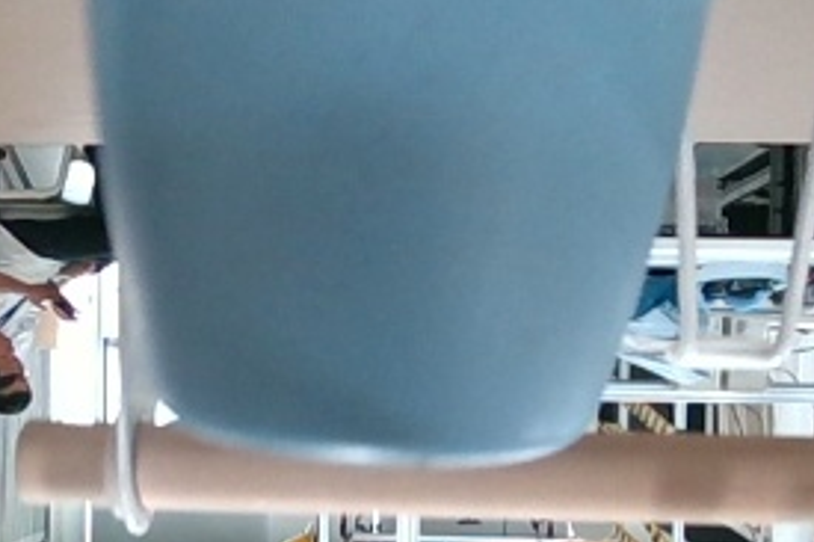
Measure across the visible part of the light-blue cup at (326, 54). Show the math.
Physical span ≈ 6.9 cm
Endpoints: (96, 54), (697, 54)
Apparent span = 697 − 96 = 601 px
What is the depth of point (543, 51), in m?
0.12
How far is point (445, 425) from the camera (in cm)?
13.3
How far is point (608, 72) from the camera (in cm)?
12.6
